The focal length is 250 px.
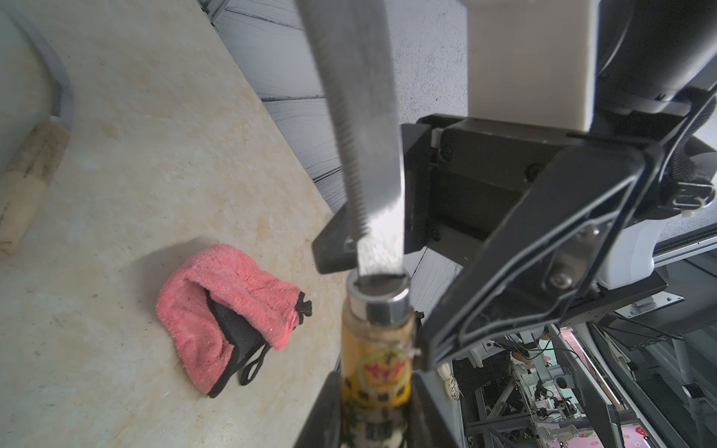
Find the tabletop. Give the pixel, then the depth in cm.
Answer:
(136, 136), 30.3 cm

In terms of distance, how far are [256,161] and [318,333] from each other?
1.058 ft

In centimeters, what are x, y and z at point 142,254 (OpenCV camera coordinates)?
(-23.4, 1.7, 26.0)

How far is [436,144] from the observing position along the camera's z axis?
0.398 feet

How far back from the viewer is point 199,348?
0.248 m

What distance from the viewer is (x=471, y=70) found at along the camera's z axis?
109 millimetres

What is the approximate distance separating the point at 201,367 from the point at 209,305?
55 millimetres

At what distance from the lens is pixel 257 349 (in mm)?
302

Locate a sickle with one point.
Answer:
[364,116]

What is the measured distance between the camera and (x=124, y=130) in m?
0.294

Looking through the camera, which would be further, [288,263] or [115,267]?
[288,263]

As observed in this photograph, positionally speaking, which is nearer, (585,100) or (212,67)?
(585,100)

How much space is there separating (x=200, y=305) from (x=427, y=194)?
0.261 m

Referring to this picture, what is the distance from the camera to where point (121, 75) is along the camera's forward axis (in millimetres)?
317

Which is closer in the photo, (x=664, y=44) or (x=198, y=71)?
(x=664, y=44)

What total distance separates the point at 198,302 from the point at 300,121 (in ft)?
1.677

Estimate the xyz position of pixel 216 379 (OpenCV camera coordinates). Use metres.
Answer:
(-0.149, 0.131, 0.247)

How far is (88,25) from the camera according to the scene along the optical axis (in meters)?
0.307

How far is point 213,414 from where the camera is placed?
258mm
